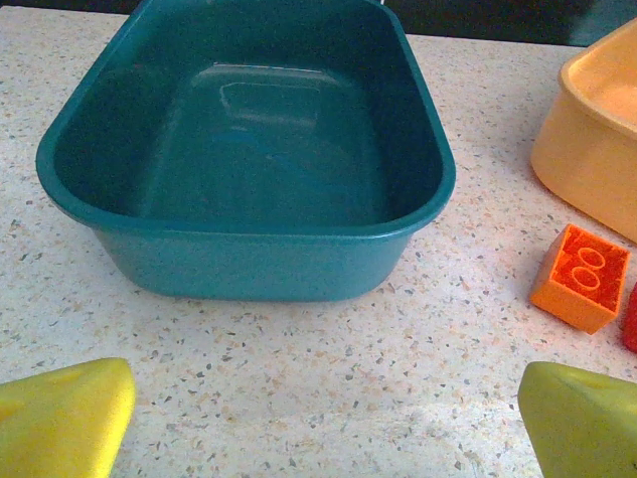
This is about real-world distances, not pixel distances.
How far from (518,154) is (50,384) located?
0.304m

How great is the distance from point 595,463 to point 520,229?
187 millimetres

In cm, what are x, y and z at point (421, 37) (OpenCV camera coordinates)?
(10.8, -21.1, 40.8)

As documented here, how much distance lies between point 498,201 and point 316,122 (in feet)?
0.445

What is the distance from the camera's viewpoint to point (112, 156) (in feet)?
0.654

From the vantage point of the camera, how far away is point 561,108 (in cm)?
23.2

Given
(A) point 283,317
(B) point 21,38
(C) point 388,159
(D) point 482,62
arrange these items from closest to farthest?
(A) point 283,317, (C) point 388,159, (B) point 21,38, (D) point 482,62

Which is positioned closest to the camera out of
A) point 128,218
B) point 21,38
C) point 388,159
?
point 128,218

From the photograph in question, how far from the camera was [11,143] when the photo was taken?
9.63 inches

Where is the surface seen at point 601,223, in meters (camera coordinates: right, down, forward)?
(0.178, -0.010, 0.244)

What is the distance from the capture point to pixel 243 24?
0.297m

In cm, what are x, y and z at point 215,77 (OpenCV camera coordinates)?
(-8.2, -12.8, 31.0)

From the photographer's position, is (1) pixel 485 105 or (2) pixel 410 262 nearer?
(2) pixel 410 262

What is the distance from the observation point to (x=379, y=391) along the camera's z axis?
0.164 m

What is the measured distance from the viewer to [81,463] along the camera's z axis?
7.6 centimetres

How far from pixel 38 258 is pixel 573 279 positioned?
0.261 meters

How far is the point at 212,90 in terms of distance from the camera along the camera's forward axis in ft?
0.984

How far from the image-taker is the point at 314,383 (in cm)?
16.4

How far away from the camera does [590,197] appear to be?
0.233 meters

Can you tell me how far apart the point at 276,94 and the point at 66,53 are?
0.600ft

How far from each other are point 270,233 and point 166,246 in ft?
0.131

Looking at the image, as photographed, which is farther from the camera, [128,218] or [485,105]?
[485,105]

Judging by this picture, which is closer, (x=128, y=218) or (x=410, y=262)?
(x=128, y=218)
